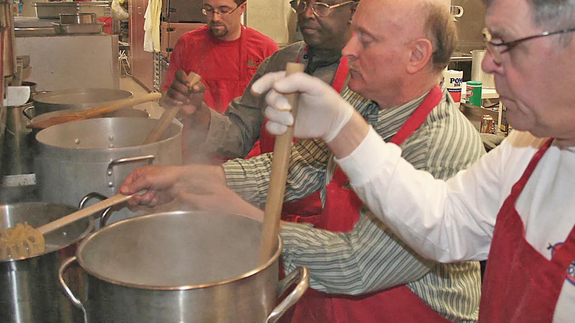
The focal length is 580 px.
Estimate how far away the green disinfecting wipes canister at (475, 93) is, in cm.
400.4
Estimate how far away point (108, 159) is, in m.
1.461
